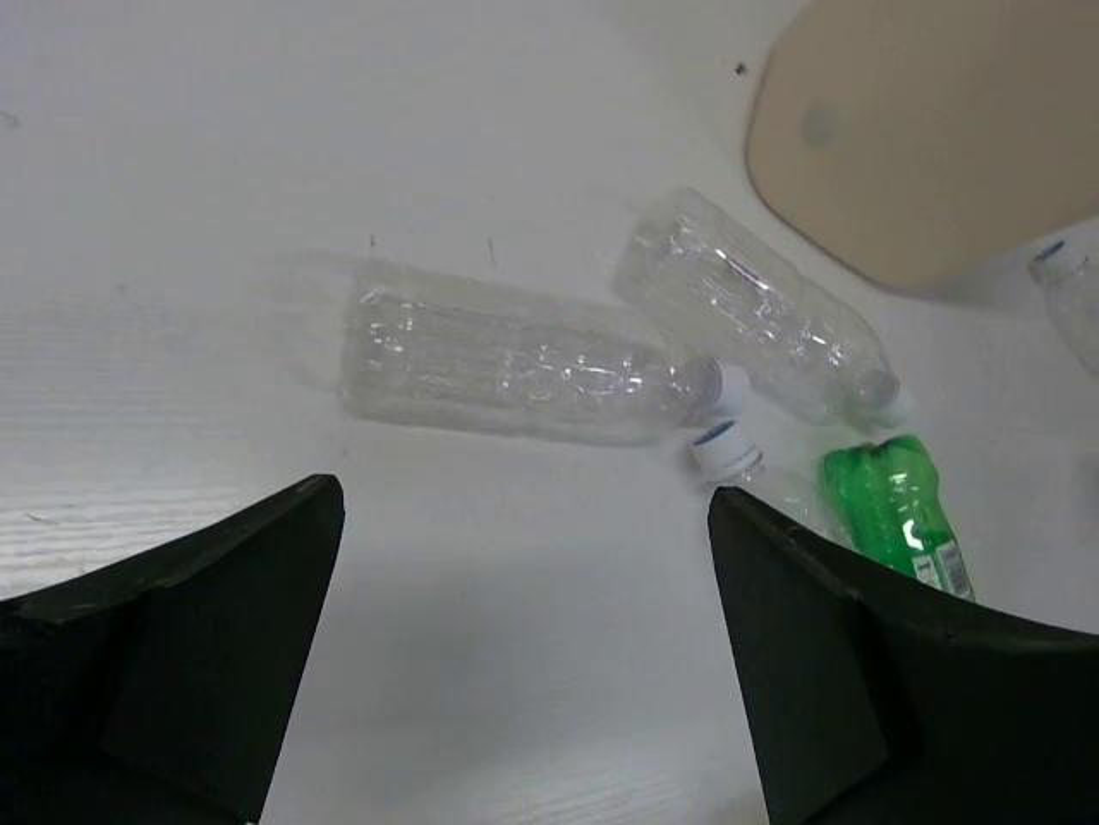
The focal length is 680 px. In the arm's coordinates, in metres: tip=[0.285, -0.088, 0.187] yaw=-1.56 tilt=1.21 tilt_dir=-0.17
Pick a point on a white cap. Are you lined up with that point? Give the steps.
White cap: at (723, 451)
Spot straight below the gripper: (366, 555)
Offset right in the image ~ 0.167 m
Offset up in the image ~ 0.057 m
Image right, in the arm's axes = (cos(yaw), sin(yaw)) = (cos(-1.56), sin(-1.56)) = (0.011, -1.000)
Image up, in the arm's axes = (-sin(yaw), cos(yaw)) = (1.000, 0.011)
Move = offset right * image right + offset up * image up = 0.167 * (0.011, -1.000) + 0.057 * (1.000, 0.011) = (0.059, -0.166) m
New position = tip + move = (0.285, -0.088) + (0.059, -0.166) = (0.344, -0.254) m
Distance to move = sqrt(0.059**2 + (-0.166)**2) = 0.176 m
Lined up (within 0.02 m)? 0.176 >= 0.02, so no
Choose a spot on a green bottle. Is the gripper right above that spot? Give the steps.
Green bottle: at (883, 488)
Spot straight below the gripper: (366, 555)
Offset right in the image ~ 0.283 m
Offset up in the image ~ 0.047 m
Image right, in the arm's axes = (cos(yaw), sin(yaw)) = (cos(-1.56), sin(-1.56)) = (0.011, -1.000)
Image up, in the arm's axes = (-sin(yaw), cos(yaw)) = (1.000, 0.011)
Move = offset right * image right + offset up * image up = 0.283 * (0.011, -1.000) + 0.047 * (1.000, 0.011) = (0.050, -0.282) m
New position = tip + move = (0.285, -0.088) + (0.050, -0.282) = (0.335, -0.370) m
Distance to move = sqrt(0.050**2 + (-0.282)**2) = 0.286 m
Lined up (within 0.02 m)? 0.286 >= 0.02, so no
